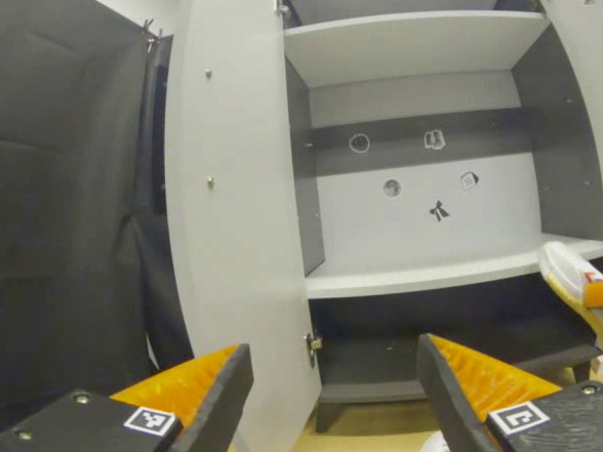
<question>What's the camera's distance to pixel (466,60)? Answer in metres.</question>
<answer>The camera is 0.629 metres from pixel (466,60).</answer>
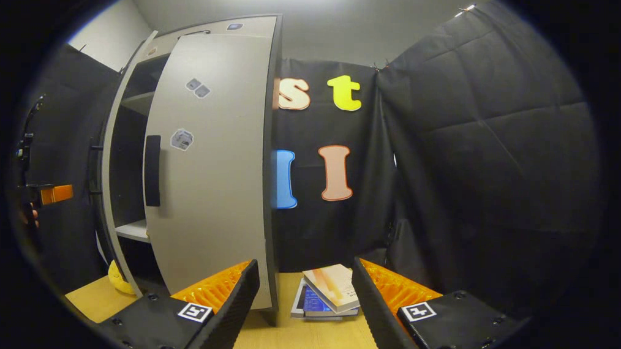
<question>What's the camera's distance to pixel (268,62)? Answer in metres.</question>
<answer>The camera is 0.375 metres from pixel (268,62).</answer>
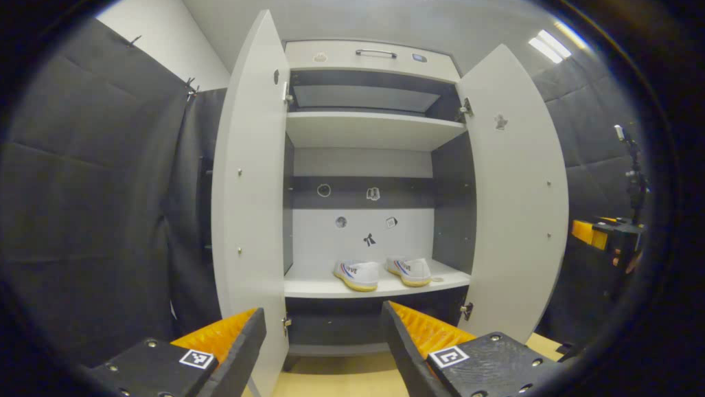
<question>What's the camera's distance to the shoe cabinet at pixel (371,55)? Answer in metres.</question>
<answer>The camera is 0.553 metres from the shoe cabinet at pixel (371,55).</answer>
